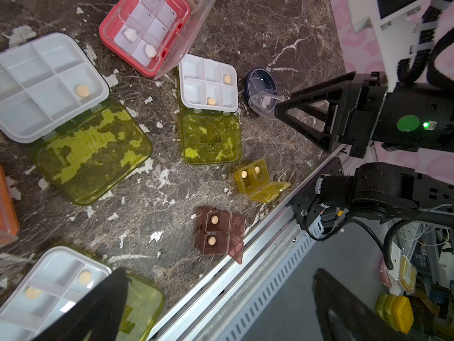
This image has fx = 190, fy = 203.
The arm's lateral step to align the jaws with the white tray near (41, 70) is 161 mm to the left.
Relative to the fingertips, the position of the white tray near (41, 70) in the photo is higher.
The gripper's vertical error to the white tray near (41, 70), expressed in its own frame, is 86 mm up.
